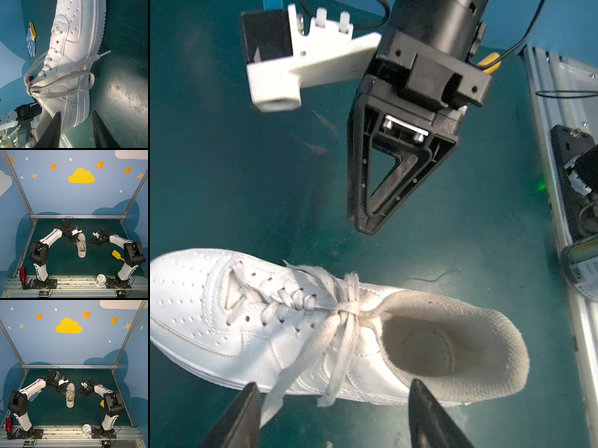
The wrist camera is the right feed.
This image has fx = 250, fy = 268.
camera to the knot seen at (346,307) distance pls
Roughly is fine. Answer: about 160mm
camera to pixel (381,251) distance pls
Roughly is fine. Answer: about 292mm
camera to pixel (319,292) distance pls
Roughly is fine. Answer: about 179mm
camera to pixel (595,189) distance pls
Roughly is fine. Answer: about 410mm
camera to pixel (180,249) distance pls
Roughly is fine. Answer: about 225mm
